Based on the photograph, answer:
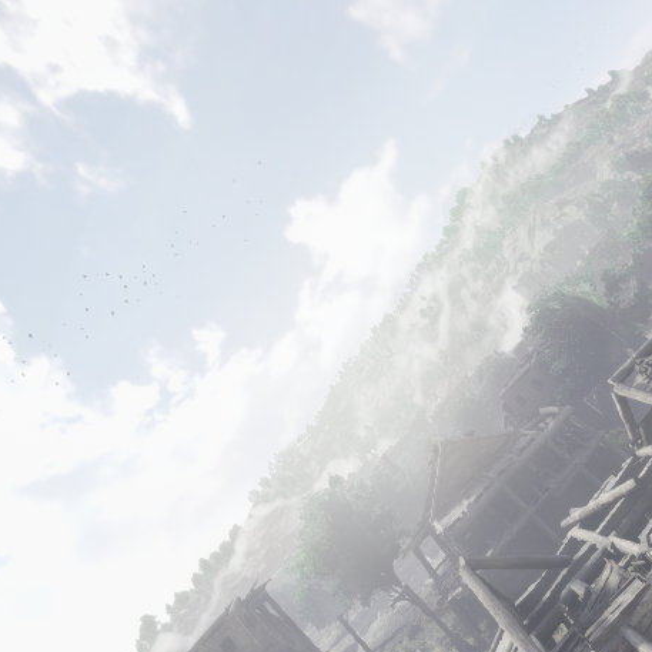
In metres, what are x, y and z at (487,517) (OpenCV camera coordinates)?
(10.56, 12.39, 30.02)

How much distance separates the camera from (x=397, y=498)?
76.2 meters

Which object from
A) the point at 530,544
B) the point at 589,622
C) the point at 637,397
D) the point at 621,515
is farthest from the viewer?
the point at 530,544

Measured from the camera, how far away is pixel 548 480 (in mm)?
29745

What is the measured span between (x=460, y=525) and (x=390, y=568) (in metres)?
13.4

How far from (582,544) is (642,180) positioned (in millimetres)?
35603

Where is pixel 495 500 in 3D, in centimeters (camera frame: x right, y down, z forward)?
(1122, 1139, 3024)

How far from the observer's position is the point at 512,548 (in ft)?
95.1

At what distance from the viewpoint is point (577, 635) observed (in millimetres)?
14052

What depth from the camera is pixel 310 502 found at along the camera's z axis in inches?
1614

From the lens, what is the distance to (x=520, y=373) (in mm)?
39431

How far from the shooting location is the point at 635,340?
33219mm

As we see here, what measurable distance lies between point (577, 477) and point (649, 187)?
88.7 feet

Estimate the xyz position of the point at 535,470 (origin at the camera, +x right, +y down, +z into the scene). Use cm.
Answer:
(1684, 1147, 3663)

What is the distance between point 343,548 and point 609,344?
27141 millimetres

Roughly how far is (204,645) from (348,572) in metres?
13.9

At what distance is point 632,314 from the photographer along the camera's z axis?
115 ft

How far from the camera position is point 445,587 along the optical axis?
95.3 feet

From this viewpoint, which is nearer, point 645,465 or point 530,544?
point 645,465

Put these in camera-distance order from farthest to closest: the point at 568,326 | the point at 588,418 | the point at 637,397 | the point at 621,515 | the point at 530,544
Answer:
the point at 588,418, the point at 568,326, the point at 530,544, the point at 621,515, the point at 637,397

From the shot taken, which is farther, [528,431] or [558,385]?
[558,385]

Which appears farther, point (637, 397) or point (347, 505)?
point (347, 505)

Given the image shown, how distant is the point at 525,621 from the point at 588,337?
24.2 metres
